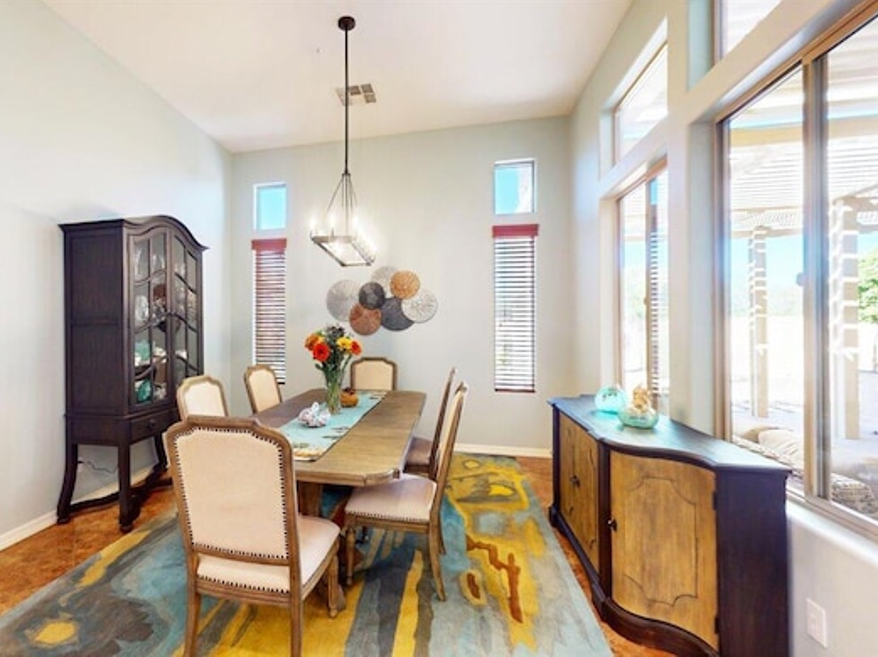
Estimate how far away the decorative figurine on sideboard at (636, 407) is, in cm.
200.8
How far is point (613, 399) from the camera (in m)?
2.318
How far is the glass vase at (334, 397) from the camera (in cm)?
271.9
